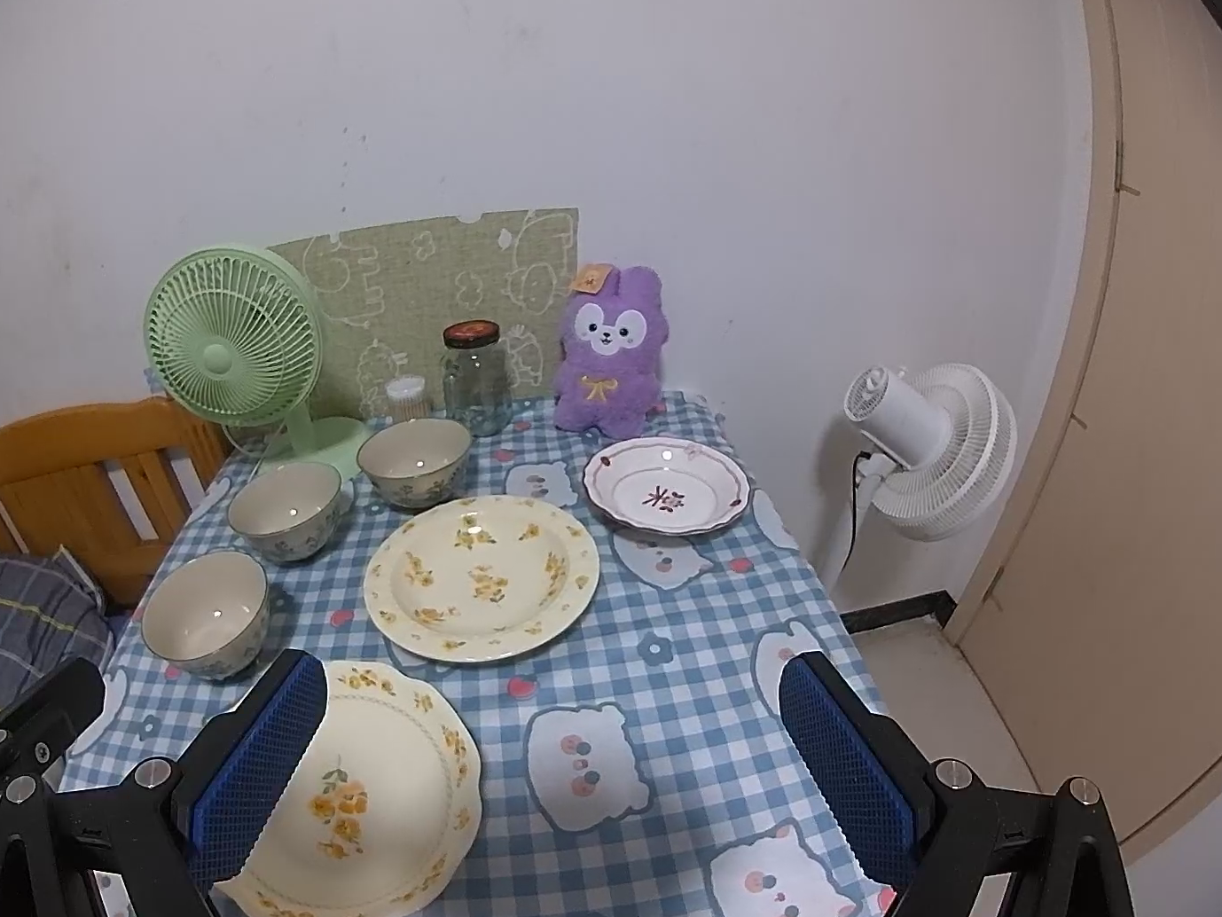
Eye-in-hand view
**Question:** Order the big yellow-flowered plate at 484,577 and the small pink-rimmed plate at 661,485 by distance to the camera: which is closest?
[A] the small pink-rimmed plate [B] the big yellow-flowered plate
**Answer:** [B]

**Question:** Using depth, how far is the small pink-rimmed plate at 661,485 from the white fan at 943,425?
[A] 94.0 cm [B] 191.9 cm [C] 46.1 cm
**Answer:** [C]

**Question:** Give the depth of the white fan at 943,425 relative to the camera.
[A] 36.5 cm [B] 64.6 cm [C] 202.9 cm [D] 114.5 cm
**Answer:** [B]

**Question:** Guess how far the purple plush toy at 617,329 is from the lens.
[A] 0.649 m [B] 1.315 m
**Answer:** [A]

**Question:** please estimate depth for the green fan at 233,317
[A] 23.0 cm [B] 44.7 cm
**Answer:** [B]

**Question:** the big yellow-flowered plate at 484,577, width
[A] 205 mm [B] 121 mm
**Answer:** [A]

